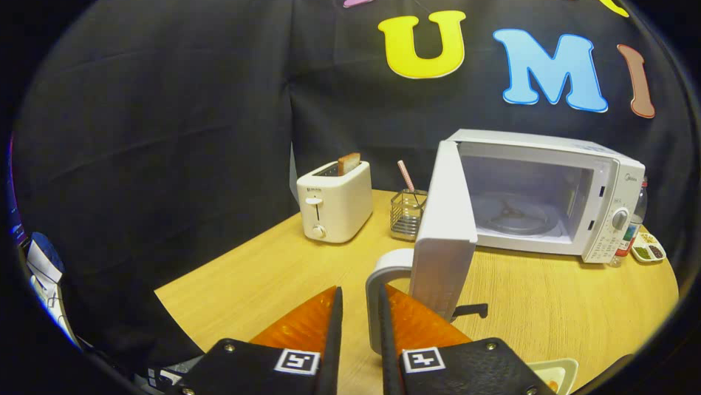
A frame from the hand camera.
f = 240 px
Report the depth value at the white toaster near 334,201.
approx. 0.486 meters
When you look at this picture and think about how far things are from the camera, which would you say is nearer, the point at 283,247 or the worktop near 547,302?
the worktop near 547,302
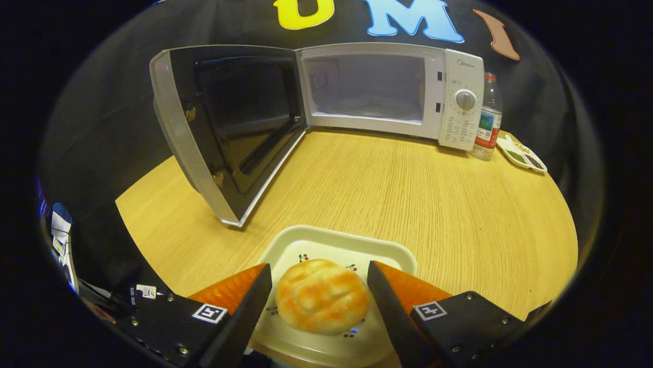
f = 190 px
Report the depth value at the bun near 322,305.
approx. 0.104 meters
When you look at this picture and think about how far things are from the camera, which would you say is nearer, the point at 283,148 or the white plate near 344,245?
the white plate near 344,245
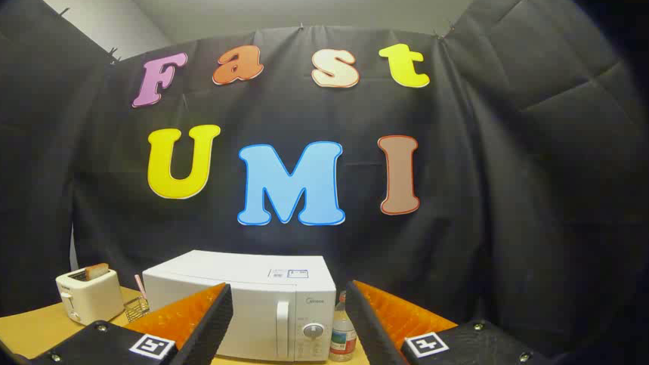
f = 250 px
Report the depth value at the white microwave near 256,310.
approx. 0.382 meters
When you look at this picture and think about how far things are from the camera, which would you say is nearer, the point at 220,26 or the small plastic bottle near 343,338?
the small plastic bottle near 343,338
